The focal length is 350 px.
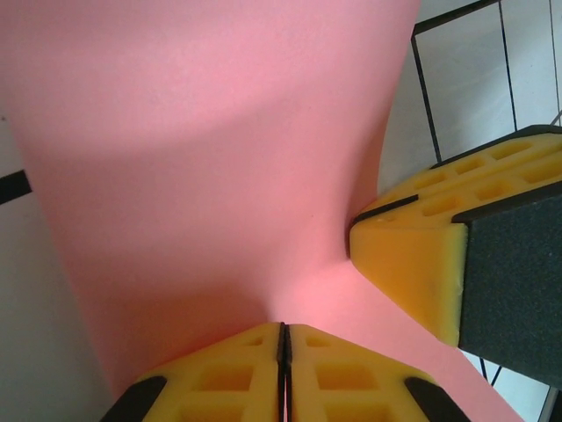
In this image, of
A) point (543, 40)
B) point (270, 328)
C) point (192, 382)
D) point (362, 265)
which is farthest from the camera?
point (543, 40)

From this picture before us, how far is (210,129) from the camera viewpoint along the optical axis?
0.08 meters

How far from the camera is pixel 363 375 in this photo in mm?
68

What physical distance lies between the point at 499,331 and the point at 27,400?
0.336 feet

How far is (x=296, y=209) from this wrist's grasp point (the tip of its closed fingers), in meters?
0.04

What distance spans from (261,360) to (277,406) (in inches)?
0.40

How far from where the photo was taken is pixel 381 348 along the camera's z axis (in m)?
0.13

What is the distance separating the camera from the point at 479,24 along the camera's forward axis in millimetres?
177

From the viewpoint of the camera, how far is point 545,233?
74 millimetres

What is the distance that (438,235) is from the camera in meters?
0.08

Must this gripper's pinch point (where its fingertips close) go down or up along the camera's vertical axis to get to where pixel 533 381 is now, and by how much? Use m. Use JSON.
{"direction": "down", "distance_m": 0.090}

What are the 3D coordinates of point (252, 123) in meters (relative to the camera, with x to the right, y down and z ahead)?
(-0.007, -0.022, 0.085)

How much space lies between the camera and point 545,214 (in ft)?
0.24

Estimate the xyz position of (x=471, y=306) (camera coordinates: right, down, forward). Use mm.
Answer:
(48, 23, 85)

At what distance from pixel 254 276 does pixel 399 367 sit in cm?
4.0

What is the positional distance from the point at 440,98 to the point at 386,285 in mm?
97

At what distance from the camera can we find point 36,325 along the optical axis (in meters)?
0.06

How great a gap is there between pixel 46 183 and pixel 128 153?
15 millimetres

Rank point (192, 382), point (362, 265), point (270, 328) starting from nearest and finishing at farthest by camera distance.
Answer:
point (192, 382) < point (270, 328) < point (362, 265)

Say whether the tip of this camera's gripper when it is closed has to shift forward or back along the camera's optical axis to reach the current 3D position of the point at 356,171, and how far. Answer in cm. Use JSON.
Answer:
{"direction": "forward", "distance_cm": 2.2}

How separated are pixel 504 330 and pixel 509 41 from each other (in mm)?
195

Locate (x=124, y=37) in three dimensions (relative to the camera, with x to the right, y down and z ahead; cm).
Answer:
(-2.9, -3.3, 6.5)

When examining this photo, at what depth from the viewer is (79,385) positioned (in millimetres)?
67

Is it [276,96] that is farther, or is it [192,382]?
[276,96]

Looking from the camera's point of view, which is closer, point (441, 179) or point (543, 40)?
point (441, 179)

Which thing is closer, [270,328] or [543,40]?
[270,328]

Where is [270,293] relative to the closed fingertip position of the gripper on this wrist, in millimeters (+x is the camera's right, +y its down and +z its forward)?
(-4, -13, 0)
